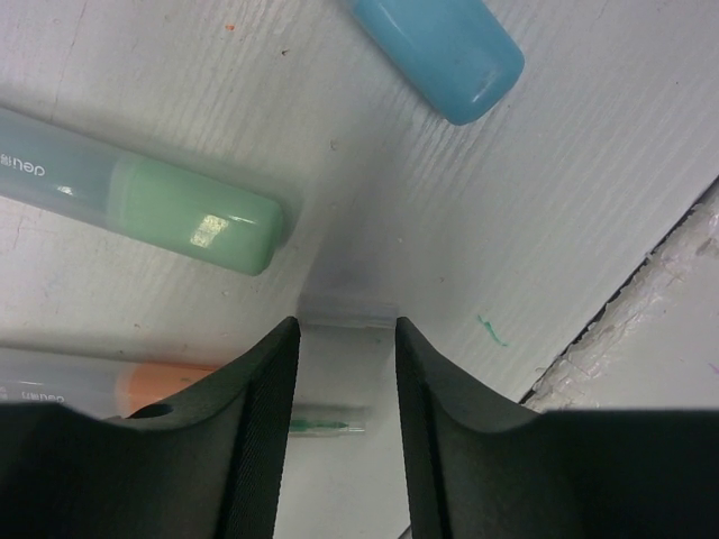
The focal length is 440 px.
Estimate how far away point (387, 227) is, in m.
0.139
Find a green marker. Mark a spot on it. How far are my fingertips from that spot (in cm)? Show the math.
Where the fingertips would meet: at (342, 345), depth ≈ 14.8 cm
Green marker: at (75, 176), depth ≈ 11.3 cm
Ahead = object depth - fingertip depth = 11.3 - 14.8 = -3.5 cm
Right of the fingertips ≈ -6.8 cm
Down from the fingertips ≈ -4.9 cm
Distance = √(ahead² + right² + down²) = √((-3.5)² + (-6.8)² + (-4.9)²) = 9.1 cm
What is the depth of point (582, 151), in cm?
13.0
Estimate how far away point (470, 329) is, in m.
0.156
